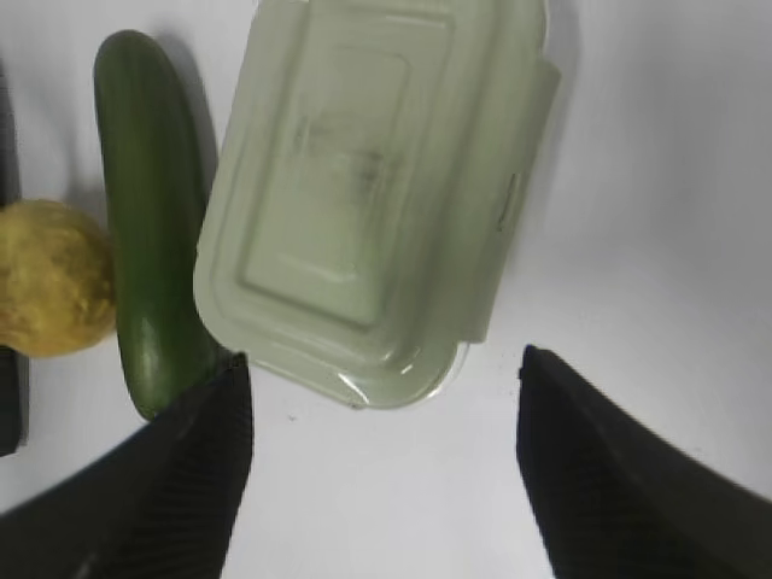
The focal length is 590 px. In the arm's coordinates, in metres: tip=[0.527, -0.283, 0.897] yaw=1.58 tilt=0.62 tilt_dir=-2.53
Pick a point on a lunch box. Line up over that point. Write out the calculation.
Lunch box: pixel (362, 182)
Spot straight below the gripper: (458, 363)
Error right in the image ≈ -0.028 m
Error up in the image ≈ 0.057 m
Image right, in the arm's axes = (cos(yaw), sin(yaw)) = (cos(1.58), sin(1.58)) = (-0.009, 1.000)
Image up, in the arm's axes = (-sin(yaw), cos(yaw)) = (-1.000, -0.009)
Move = error right × image right + error up × image up = -0.028 × (-0.009, 1.000) + 0.057 × (-1.000, -0.009) = (-0.057, -0.029) m
Target = tip + move = (0.527, -0.283) + (-0.057, -0.029) = (0.470, -0.312) m
Length of the move = √((-0.057)² + (-0.029)²) = 0.064 m
Already lined up (within 0.02 m)? 0.064 ≥ 0.02, so no
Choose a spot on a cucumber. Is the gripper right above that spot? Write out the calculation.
Cucumber: pixel (150, 216)
Spot straight below the gripper: (458, 363)
Error right in the image ≈ -0.141 m
Error up in the image ≈ 0.057 m
Image right, in the arm's axes = (cos(yaw), sin(yaw)) = (cos(1.58), sin(1.58)) = (-0.009, 1.000)
Image up, in the arm's axes = (-sin(yaw), cos(yaw)) = (-1.000, -0.009)
Move = error right × image right + error up × image up = -0.141 × (-0.009, 1.000) + 0.057 × (-1.000, -0.009) = (-0.056, -0.142) m
Target = tip + move = (0.527, -0.283) + (-0.056, -0.142) = (0.471, -0.425) m
Length of the move = √((-0.056)² + (-0.142)²) = 0.153 m
Lined up (within 0.02 m)? 0.153 ≥ 0.02, so no
